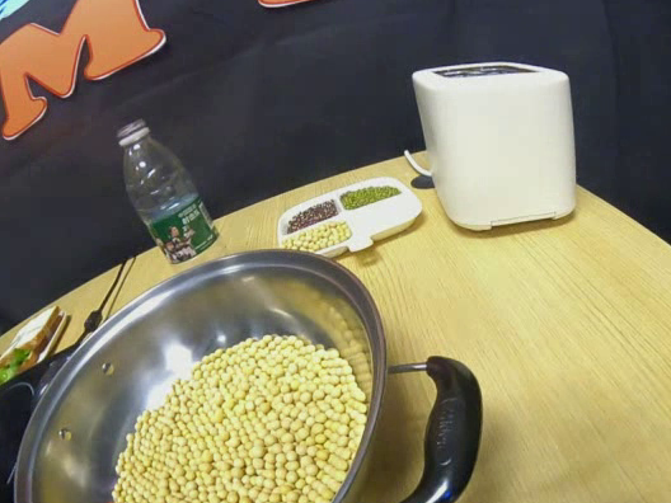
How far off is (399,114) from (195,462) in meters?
0.650

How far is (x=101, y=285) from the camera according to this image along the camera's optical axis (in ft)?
1.991

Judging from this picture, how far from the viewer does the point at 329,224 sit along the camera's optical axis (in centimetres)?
41.5

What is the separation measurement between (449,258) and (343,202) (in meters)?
0.180

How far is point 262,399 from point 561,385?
179 mm

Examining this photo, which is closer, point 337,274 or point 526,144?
point 337,274

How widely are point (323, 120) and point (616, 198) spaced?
578 mm

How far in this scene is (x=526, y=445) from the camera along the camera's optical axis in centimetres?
15.9

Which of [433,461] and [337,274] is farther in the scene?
[337,274]

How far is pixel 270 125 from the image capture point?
0.655 metres

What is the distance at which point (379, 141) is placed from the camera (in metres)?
0.687

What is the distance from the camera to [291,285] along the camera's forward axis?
0.276 metres

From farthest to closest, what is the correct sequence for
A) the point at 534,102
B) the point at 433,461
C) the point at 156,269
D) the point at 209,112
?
the point at 209,112 > the point at 156,269 > the point at 534,102 > the point at 433,461

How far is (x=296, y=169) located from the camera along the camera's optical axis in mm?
691

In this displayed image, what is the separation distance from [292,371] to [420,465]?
0.354ft

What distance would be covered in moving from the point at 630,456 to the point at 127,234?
787 millimetres

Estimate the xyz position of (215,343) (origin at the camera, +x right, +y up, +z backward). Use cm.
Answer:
(-9.6, -7.6, -30.0)

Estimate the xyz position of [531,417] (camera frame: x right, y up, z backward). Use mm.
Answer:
(99, -94, -172)

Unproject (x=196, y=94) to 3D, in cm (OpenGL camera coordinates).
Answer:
(-24.3, 30.9, -61.4)

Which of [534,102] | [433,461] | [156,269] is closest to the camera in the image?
[433,461]

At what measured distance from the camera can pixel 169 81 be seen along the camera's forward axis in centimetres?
59.4

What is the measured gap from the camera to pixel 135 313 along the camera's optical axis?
29.5cm
